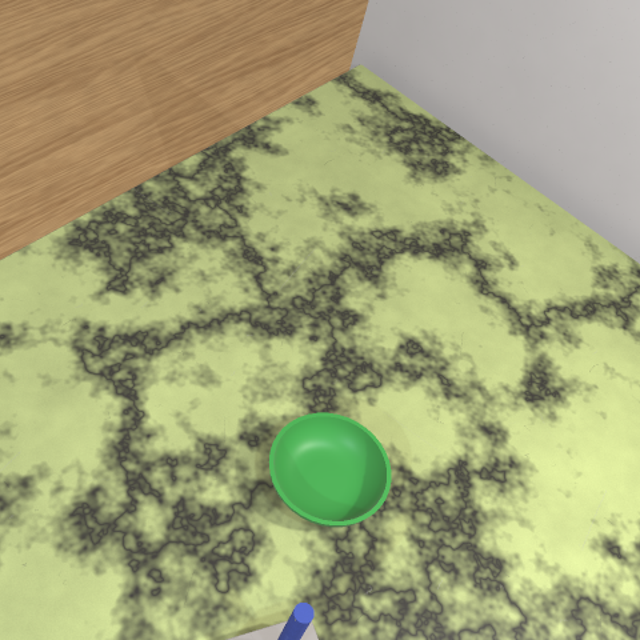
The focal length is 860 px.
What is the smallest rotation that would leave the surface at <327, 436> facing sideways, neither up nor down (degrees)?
46
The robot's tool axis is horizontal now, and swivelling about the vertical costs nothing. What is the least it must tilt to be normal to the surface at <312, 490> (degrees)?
90
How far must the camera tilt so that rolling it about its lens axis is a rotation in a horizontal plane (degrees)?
39
